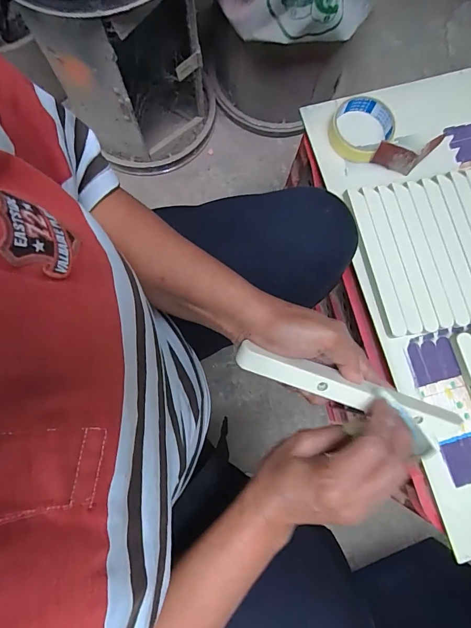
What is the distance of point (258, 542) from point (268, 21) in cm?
66.5

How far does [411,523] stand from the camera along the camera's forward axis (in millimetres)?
683

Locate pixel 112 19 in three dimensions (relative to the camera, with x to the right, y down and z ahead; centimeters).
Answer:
(-15.8, -37.9, 47.1)

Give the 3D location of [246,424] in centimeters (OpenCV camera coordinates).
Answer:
(2.1, 21.8, 72.6)

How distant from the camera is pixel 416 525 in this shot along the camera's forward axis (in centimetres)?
68.2

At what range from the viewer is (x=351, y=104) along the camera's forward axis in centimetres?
48.7

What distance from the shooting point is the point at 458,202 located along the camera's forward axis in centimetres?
47.1

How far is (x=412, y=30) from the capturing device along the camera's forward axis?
854 mm

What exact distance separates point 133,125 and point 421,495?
742 mm

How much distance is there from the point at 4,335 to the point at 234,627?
0.925 ft

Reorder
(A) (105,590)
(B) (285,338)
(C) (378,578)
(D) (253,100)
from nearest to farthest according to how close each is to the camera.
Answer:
1. (A) (105,590)
2. (B) (285,338)
3. (C) (378,578)
4. (D) (253,100)

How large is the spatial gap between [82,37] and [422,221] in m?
0.528

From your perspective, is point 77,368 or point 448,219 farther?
point 448,219

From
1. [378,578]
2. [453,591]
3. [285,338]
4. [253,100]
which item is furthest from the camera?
[253,100]

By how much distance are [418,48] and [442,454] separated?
92.8 cm

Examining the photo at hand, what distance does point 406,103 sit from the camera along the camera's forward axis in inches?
20.44

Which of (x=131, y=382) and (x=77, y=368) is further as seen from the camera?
(x=131, y=382)

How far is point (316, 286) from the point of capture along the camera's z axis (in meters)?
0.386

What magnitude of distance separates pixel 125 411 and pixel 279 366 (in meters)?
0.120

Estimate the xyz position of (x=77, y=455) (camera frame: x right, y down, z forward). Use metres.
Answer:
(-0.068, 0.061, 0.158)

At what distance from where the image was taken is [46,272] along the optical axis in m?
0.155

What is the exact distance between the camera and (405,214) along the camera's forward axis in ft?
1.545

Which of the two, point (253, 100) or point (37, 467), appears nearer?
point (37, 467)
